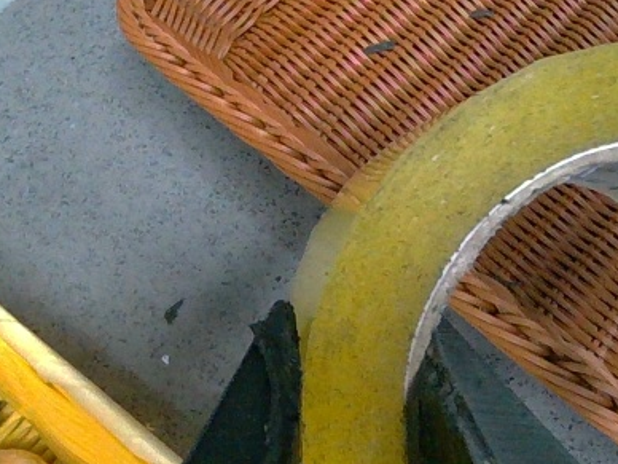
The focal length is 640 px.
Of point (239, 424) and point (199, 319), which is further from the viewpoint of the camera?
point (199, 319)

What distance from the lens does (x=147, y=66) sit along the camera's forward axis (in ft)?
1.140

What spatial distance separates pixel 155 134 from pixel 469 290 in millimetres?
187

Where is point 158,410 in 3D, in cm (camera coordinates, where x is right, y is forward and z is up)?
(-6.6, 27.9, -7.8)

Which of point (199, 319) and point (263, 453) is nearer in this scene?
point (263, 453)

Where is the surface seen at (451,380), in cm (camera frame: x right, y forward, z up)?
(1.8, 8.1, -1.9)

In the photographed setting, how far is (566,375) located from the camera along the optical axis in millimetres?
213

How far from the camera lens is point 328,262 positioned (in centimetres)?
9.0

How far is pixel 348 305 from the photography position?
0.284 ft

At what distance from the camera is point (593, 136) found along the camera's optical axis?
90 millimetres

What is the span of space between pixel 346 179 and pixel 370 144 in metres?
0.070

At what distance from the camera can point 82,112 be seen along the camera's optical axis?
339 millimetres

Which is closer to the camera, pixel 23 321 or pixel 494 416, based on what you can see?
pixel 494 416

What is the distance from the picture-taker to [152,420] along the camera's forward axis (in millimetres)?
278

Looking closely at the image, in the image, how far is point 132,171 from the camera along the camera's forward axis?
1.063ft

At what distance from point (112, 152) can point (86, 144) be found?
15 mm

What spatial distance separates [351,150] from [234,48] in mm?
87

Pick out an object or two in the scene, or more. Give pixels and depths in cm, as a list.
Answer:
- brown basket [308, 8]: 34.0 cm
